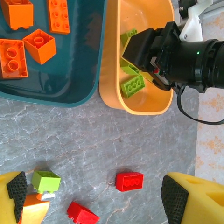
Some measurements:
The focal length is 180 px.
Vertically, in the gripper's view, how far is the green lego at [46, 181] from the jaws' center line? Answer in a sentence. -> Move 0.128 meters down.
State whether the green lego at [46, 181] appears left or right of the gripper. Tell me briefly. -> From what I can see, left.
